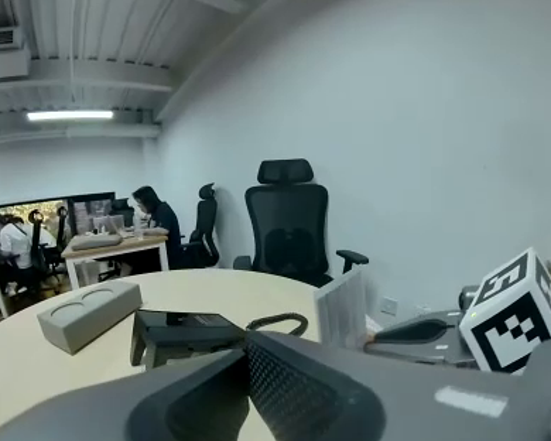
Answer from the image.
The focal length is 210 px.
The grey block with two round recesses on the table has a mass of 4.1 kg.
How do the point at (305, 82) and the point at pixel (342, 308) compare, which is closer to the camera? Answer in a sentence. Of the point at pixel (342, 308) and the point at (305, 82), the one nearer the lens is the point at pixel (342, 308).
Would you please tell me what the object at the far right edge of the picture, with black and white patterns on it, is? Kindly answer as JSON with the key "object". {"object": "cube with black and white square markers"}
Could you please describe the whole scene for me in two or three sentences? This is an indoor office with white walls and a long ceiling light, seen over a pale round-edged table with a few objects on it. A black office chair with a headrest stands behind the table, and people are sitting at desks further back on the left. The dark parts of a gripper fill the bottom of the view, and a cube with black and white square markers is at the right.
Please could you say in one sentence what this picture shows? The picture shows an office seen from a gripper's camera, with a pale table in front, an empty black chair behind it and people at desks in the background.
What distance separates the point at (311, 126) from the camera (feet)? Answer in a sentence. The scene depth at the point at (311, 126) is 4.4 feet.
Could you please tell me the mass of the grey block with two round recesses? The grey block has a mass of 4.1 kg.
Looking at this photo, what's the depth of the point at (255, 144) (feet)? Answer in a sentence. The depth of the point at (255, 144) is 5.7 feet.
